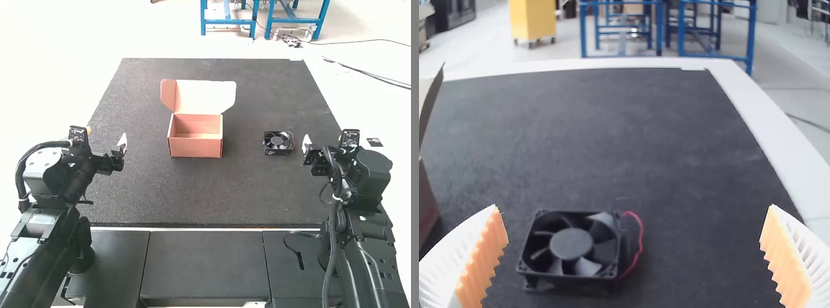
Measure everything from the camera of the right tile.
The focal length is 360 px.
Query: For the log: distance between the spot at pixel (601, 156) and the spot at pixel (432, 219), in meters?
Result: about 0.272 meters
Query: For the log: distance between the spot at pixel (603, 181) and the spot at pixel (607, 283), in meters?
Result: about 0.192 meters
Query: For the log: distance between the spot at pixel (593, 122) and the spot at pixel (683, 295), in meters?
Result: about 0.404 meters
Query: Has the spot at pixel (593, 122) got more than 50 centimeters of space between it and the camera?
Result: yes
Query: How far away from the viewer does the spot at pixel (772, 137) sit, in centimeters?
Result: about 59.6 centimeters
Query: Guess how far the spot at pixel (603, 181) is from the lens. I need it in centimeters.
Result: about 47.5 centimeters
